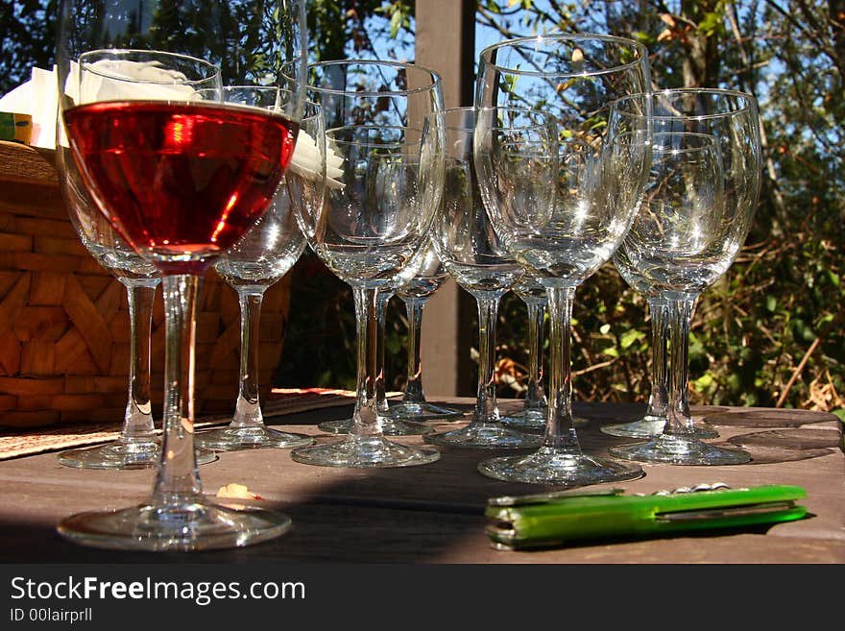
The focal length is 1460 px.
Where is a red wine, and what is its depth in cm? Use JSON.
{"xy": [180, 174], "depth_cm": 45.2}
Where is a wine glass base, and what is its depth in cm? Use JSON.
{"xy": [174, 526], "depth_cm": 44.3}
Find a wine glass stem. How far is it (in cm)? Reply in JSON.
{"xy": [179, 395], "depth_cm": 45.5}
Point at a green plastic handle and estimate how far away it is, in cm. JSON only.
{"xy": [638, 514], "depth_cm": 44.7}
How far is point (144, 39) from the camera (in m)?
0.463
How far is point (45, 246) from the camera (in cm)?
74.7
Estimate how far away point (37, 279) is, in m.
0.746
